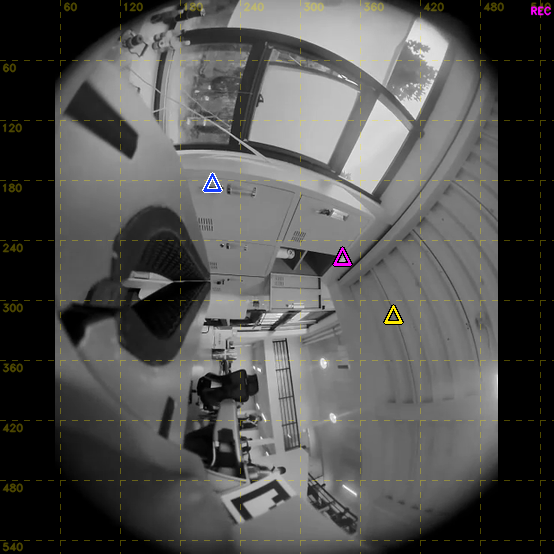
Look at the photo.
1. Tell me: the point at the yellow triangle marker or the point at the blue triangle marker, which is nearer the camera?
Going with the point at the blue triangle marker.
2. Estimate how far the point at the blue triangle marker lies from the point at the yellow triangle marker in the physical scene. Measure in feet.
It comes to 6.6 ft.
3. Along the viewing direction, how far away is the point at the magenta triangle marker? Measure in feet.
Around 2.7 ft.
